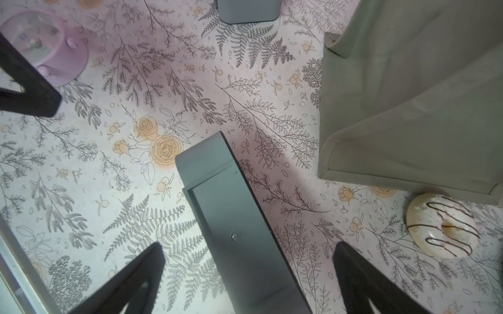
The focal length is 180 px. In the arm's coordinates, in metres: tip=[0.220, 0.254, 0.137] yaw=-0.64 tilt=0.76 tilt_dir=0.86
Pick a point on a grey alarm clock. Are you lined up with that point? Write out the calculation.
Grey alarm clock: at (231, 217)
Going straight down, the gripper lands at: (247, 246)
Error right in the image ≈ -0.012 m
Error up in the image ≈ 0.017 m
Image right, in the arm's axes = (cos(yaw), sin(yaw)) = (cos(-0.64), sin(-0.64)) = (0.802, -0.597)
Image up, in the arm's axes = (-sin(yaw), cos(yaw)) = (0.597, 0.802)
Move = error right * image right + error up * image up = -0.012 * (0.802, -0.597) + 0.017 * (0.597, 0.802) = (0.001, 0.021) m
Target = tip + move = (0.220, 0.254) + (0.001, 0.021) = (0.221, 0.275) m
Distance to move = sqrt(0.001^2 + 0.021^2) = 0.021 m
Lined up (within 0.02 m)? 0.021 >= 0.02, so no
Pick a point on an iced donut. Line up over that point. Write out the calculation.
Iced donut: at (443, 225)
Going straight down, the gripper lands at: (247, 246)
Error right in the image ≈ 0.247 m
Error up in the image ≈ 0.008 m
Image right, in the arm's axes = (cos(yaw), sin(yaw)) = (cos(-0.64), sin(-0.64)) = (0.802, -0.597)
Image up, in the arm's axes = (-sin(yaw), cos(yaw)) = (0.597, 0.802)
Move = error right * image right + error up * image up = 0.247 * (0.802, -0.597) + 0.008 * (0.597, 0.802) = (0.203, -0.141) m
Target = tip + move = (0.220, 0.254) + (0.203, -0.141) = (0.423, 0.113) m
Distance to move = sqrt(0.203^2 + (-0.141)^2) = 0.247 m
Lined up already (within 0.02 m)? 0.247 >= 0.02, so no
